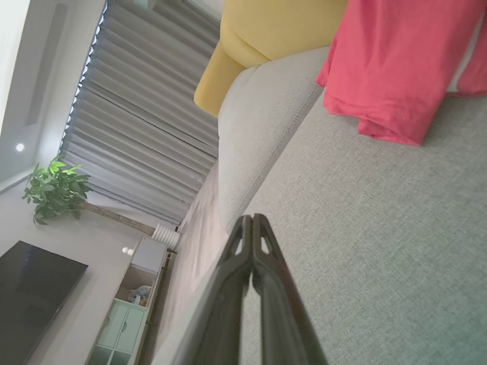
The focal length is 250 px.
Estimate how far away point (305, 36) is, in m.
0.697
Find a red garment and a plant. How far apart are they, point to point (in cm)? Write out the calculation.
Red garment: at (401, 39), depth: about 18.2 cm
Plant: at (56, 189), depth: about 283.4 cm
Offset in the image plane: about 234.2 cm
Depth offset = 283.4 - 18.2 = 265.2 cm
Straight-line distance = sqrt(offset in the image plane^2 + depth offset^2) = sqrt(234.2^2 + 265.2^2) = 353.8 cm
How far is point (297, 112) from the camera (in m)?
0.559
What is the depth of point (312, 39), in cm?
67.6
